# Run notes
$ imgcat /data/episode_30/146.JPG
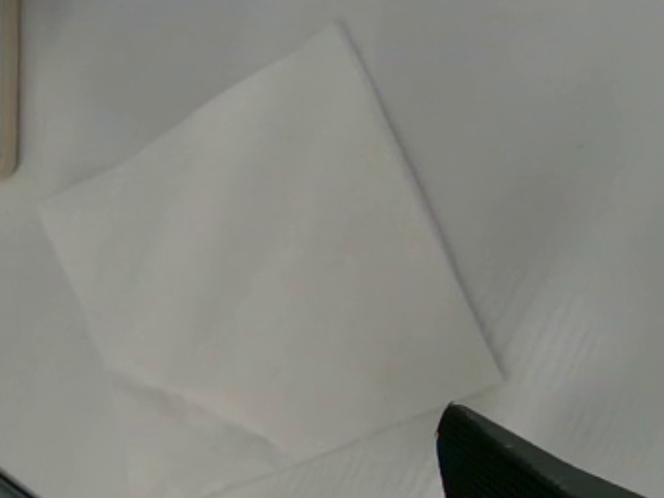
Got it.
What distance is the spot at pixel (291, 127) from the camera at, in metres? 0.406 m
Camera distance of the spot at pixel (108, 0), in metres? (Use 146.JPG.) 0.459 m
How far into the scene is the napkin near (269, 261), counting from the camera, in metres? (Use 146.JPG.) 0.399 m
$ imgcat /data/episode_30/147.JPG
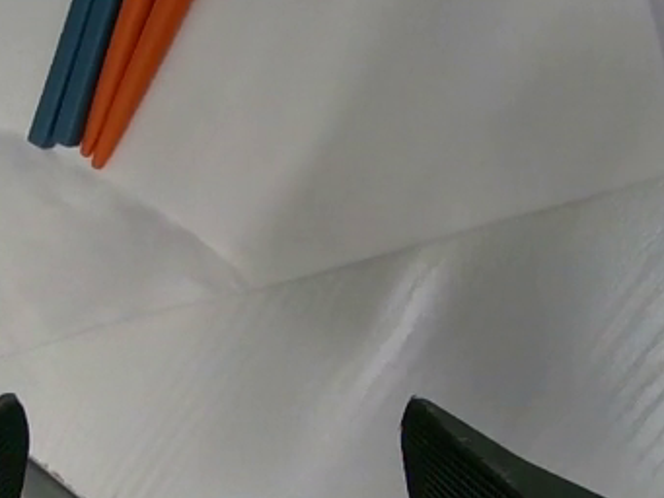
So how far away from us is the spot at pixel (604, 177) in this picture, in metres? 0.186 m
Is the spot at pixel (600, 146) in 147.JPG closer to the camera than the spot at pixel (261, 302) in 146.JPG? yes
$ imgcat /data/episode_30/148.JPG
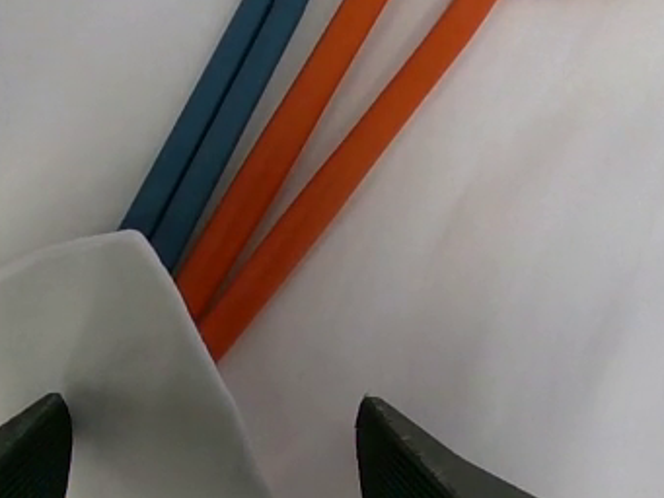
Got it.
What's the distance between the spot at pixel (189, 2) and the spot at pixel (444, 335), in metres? 0.086 m
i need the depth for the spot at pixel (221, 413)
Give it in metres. 0.151 m
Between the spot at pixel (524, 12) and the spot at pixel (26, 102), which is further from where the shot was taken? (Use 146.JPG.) the spot at pixel (26, 102)
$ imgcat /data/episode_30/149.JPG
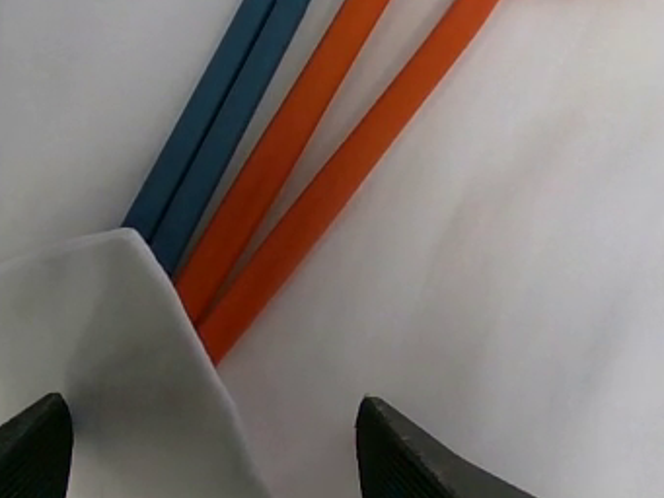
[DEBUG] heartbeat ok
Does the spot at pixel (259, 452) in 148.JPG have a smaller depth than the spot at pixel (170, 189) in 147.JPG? yes
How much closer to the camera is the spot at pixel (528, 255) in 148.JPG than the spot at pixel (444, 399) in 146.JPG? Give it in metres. 0.195 m
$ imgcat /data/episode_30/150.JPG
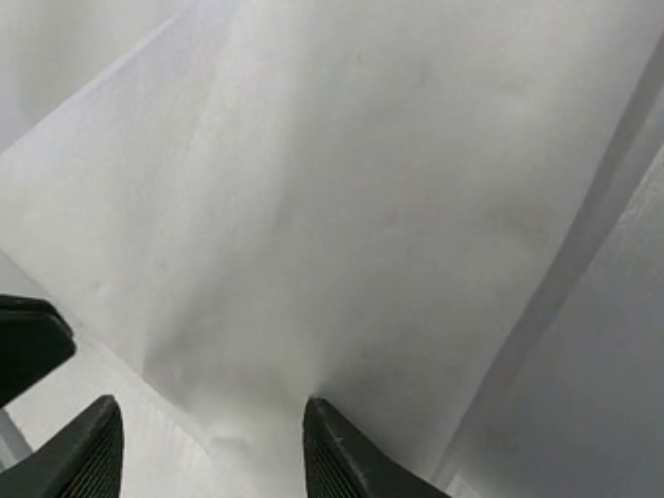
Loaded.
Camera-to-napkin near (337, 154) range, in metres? 0.139 m
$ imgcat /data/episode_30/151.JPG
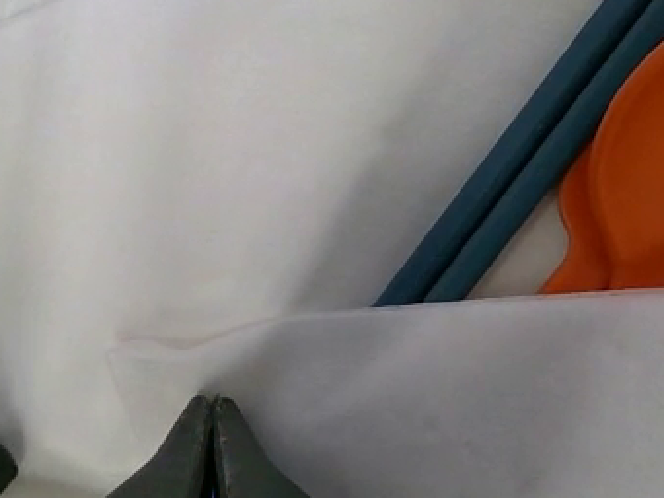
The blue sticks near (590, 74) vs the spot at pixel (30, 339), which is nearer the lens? the blue sticks near (590, 74)
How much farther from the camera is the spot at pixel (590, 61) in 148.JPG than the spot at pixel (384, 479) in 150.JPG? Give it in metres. 0.068 m
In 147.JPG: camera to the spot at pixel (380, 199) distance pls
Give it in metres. 0.201 m
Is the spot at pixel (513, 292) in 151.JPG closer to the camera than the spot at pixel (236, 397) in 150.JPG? yes
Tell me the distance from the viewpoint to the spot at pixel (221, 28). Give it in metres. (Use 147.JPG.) 0.205 m
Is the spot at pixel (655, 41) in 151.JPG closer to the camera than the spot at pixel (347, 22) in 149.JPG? yes
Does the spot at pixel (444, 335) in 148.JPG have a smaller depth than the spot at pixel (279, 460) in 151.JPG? no
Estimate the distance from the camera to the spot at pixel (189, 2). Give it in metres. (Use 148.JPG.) 0.156 m
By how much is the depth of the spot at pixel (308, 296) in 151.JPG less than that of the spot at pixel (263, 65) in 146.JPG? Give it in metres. 0.281 m
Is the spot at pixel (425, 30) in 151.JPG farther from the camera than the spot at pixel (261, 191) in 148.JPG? no
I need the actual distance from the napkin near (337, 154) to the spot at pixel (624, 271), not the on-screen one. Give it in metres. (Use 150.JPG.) 0.052 m
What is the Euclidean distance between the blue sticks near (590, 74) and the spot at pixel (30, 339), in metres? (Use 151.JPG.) 0.119 m
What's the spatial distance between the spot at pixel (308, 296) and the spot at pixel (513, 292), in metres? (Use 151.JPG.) 0.034 m
